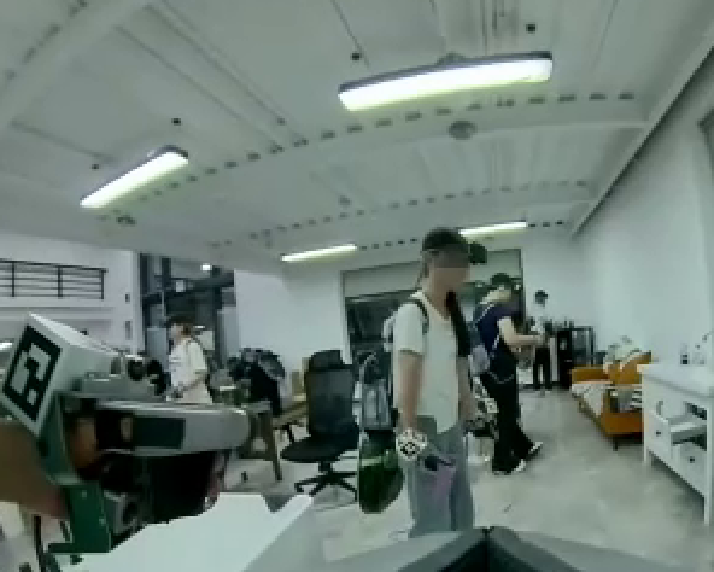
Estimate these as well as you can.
[request] depth from camera for the spot at pixel (449, 109)
Round it. Answer in a sentence.
[reply] Its depth is about 2.6 m.
[request] Any idea how far the spot at pixel (577, 483) is from the spot at pixel (618, 365)? Round it. Tell me briefly.
[reply] roughly 1.6 m
[request] Distance from the spot at pixel (218, 104) to the spot at pixel (449, 109)? Round it. Answer in a sentence.
[reply] They're about 1.6 m apart.
[request] What depth would a depth sensor at the camera report for the spot at pixel (218, 104)? Round it. Tell me briefly.
[reply] 2.5 m, roughly.
[request] please estimate depth for the spot at pixel (577, 483)
Round it. Tell me briefly.
[reply] About 1.8 m.
[request] Quick check: how far is the spot at pixel (698, 273) from the spot at pixel (425, 27)? Round it. Answer in a sentence.
[reply] I get 2.3 m.
